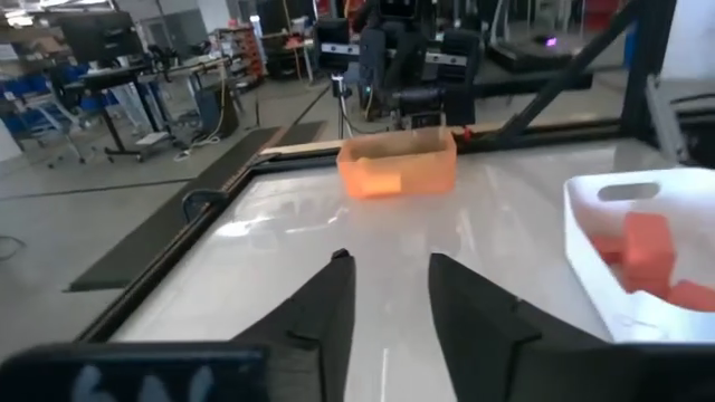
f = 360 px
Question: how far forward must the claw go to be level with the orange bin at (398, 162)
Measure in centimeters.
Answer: Approx. 44.2 centimeters.

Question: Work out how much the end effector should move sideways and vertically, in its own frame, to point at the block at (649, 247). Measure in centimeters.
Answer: 22.7 centimeters right, 7.9 centimeters down.

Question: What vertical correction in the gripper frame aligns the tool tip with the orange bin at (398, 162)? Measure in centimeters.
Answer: 7.3 centimeters down.

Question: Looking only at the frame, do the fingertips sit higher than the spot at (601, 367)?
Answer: Yes.

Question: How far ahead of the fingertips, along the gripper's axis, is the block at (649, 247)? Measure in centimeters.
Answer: Approx. 17.0 centimeters.

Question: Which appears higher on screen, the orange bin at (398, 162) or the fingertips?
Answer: The orange bin at (398, 162).

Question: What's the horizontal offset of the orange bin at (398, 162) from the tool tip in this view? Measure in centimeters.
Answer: 4.5 centimeters right.

